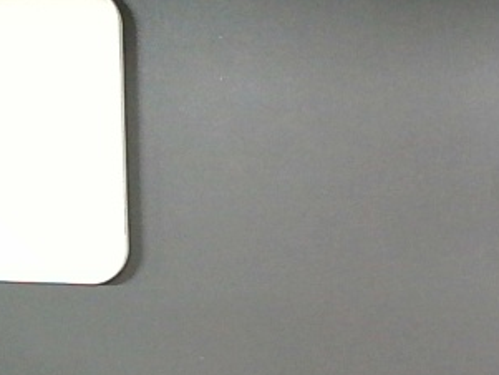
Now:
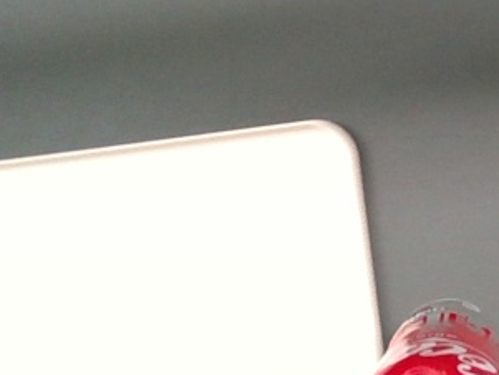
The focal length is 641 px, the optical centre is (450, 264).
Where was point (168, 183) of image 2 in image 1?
out of view
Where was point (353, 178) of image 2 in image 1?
[117, 46]
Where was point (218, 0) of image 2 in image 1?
out of view
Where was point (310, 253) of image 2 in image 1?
[71, 112]
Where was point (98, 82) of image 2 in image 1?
out of view
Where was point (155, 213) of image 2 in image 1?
out of view
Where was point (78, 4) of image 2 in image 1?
out of view
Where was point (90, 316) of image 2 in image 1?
out of view
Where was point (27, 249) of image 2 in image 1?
out of view
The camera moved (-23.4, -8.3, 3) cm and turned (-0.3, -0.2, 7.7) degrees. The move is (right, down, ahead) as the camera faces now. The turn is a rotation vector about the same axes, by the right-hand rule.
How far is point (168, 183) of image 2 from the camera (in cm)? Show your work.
In image 1: out of view, so can't triangulate
Depth ≈ 53.3 cm
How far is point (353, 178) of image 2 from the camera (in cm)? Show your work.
In image 1: (117, 46)
Lens distortion: small
With the camera's turn undone = (117, 46) rotated by (0.3, 0.2, -7.7) degrees = (93, 89)
Disparity in x = 93 − 353 = -260 px
Pixels from centre = 93 − 450 = -357 px
Depth = (focal length × move right − pixels from centre × move ahead) / disparity = (641 × (-23.4) − (-357) × 3) / (-260) = (-14999.4 − (-1071)) / (-260) = -13928.4 / (-260) = 53.6 cm
